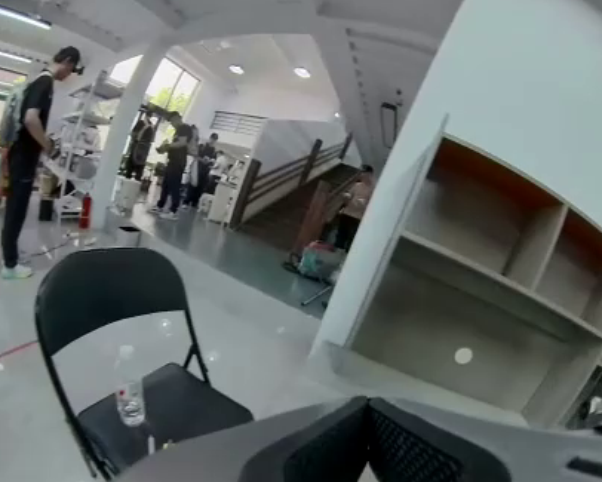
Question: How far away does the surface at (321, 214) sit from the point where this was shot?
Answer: 3.81 metres

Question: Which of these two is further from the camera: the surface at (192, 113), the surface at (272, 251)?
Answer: The surface at (192, 113)

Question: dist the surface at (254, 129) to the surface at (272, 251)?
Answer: 2.39 metres

